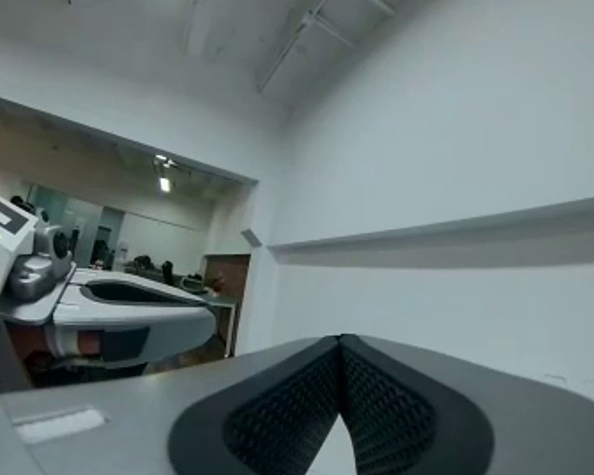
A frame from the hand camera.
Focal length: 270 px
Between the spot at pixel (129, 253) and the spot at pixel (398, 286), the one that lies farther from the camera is the spot at pixel (129, 253).
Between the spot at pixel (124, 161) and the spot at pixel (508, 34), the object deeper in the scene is the spot at pixel (124, 161).
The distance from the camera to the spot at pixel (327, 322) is 1.68 meters.
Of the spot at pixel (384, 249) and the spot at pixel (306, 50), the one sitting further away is the spot at pixel (306, 50).
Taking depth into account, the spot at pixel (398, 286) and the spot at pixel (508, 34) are 1.22 meters apart.
